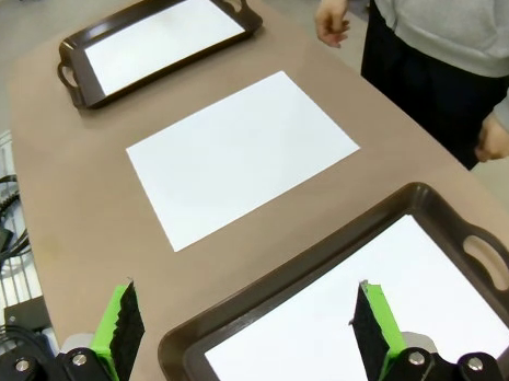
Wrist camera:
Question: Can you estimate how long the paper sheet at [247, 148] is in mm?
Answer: about 292 millimeters

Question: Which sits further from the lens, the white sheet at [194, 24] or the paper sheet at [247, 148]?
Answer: the white sheet

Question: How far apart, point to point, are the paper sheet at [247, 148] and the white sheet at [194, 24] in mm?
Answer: about 365 millimeters

